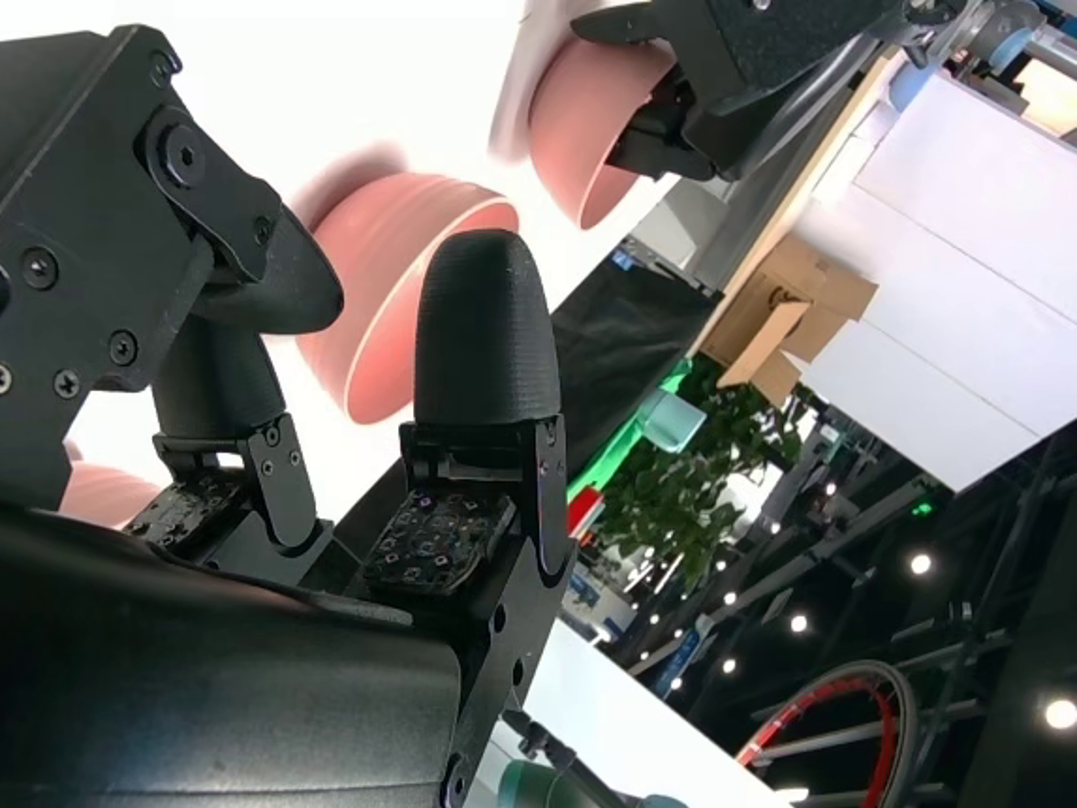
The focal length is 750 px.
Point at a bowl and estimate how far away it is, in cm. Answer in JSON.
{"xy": [594, 85], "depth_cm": 37.6}
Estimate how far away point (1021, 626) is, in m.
3.65
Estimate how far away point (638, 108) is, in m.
0.37
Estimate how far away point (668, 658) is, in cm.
519.1
